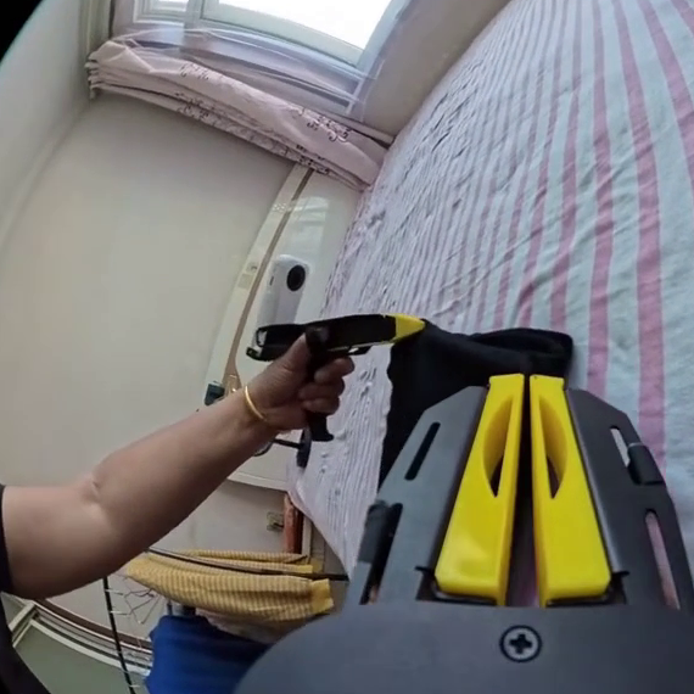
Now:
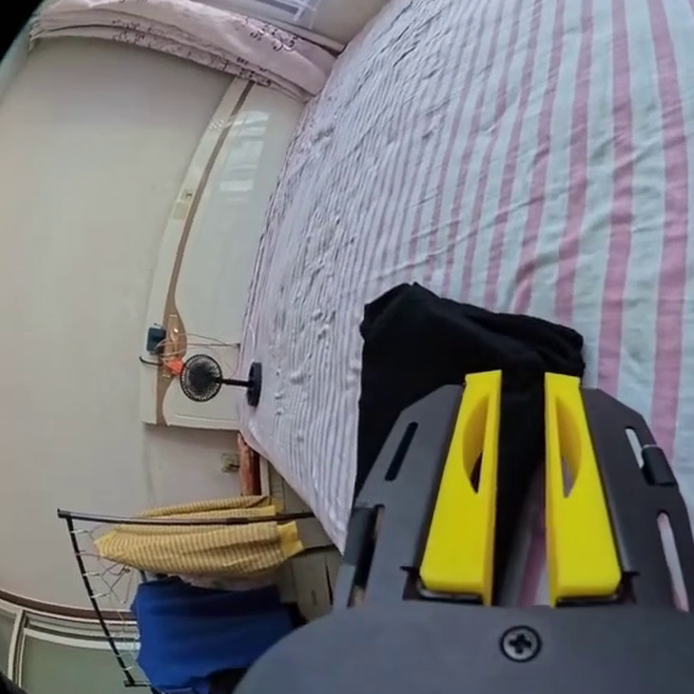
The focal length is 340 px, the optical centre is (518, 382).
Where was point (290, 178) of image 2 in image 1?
[347, 259]
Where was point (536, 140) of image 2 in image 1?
[537, 185]
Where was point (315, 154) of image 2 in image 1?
[370, 236]
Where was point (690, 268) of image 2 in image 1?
[664, 249]
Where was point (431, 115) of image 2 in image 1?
[460, 185]
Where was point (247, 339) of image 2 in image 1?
hidden
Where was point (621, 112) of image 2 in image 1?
[601, 142]
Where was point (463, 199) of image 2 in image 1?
[481, 248]
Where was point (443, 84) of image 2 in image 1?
[469, 158]
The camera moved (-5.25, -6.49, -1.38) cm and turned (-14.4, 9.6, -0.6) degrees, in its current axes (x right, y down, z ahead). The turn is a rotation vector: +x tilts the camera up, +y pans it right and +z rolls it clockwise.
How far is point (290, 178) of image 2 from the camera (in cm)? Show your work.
Same point in image 1: (347, 259)
Lens distortion: too large to triangulate
Depth by eye ≈ 156.3 cm
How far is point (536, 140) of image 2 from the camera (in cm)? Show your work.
Same point in image 1: (537, 185)
Lens distortion: too large to triangulate
Depth by eye ≈ 32.9 cm
